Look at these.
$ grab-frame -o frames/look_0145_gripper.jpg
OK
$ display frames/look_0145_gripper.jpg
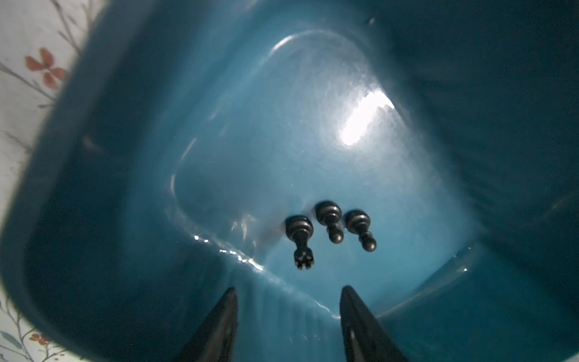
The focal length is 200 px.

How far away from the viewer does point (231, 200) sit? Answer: 12.1 cm.
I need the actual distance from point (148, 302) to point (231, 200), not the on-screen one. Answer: 5.8 cm.
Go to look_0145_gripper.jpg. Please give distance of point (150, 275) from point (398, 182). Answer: 14.2 cm.
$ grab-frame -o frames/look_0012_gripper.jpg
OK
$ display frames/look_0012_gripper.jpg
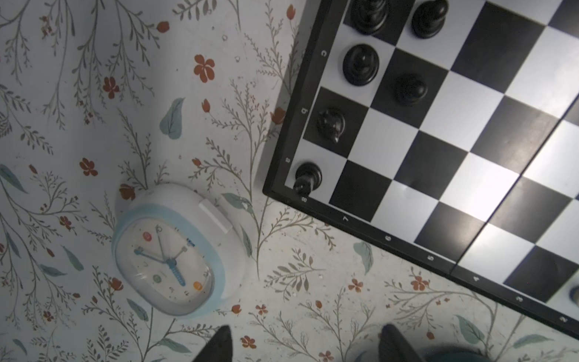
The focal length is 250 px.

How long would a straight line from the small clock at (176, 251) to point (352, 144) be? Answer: 15.3 cm.
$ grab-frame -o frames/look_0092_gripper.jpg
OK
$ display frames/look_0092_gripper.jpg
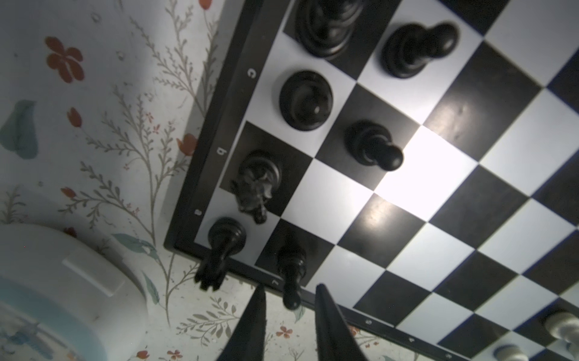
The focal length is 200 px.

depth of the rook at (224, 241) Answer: 9.1 cm.
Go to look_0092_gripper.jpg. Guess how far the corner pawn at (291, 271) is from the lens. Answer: 10.0 cm.
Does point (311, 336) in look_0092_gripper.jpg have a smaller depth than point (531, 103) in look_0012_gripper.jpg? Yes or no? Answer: No.
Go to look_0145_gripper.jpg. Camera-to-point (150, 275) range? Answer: 9.6 cm.
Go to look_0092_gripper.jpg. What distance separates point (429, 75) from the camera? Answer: 7.6 cm.
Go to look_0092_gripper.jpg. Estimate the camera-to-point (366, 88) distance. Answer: 7.7 cm.
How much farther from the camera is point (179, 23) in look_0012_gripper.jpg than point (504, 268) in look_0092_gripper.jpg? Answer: 7.3 cm.
